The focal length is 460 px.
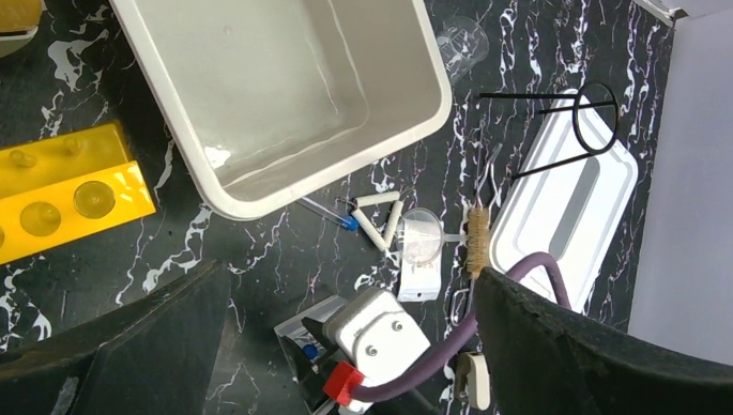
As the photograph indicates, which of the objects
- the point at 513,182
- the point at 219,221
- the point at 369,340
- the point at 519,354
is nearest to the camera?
the point at 519,354

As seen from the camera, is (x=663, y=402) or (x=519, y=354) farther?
(x=519, y=354)

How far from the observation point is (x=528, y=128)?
0.634 meters

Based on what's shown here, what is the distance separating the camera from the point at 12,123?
1.146 feet

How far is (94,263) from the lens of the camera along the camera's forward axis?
14.99 inches

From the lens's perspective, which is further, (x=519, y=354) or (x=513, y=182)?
(x=513, y=182)

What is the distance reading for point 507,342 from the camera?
0.116 m

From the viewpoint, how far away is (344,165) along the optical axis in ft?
1.093

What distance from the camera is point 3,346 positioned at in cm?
35.1

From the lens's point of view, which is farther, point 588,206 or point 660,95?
point 660,95

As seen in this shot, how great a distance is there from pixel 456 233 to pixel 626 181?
341 millimetres

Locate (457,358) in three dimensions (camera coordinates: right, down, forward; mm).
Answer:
(116, 193, 587)

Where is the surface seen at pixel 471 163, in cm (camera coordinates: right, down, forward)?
(13.2, -5.6, 58.6)

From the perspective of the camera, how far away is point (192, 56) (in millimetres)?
409

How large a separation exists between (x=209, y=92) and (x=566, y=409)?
405mm

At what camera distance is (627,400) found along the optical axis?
6.6 centimetres

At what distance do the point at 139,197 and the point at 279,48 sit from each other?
21.2cm

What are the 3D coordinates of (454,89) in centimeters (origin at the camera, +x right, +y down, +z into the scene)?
(10.7, -14.4, 56.8)

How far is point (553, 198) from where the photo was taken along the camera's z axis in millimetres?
646

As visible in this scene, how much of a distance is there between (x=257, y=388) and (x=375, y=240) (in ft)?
0.639

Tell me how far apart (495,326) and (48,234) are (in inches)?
11.38

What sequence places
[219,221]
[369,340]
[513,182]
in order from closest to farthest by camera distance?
[369,340]
[219,221]
[513,182]

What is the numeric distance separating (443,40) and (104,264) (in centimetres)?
43.4
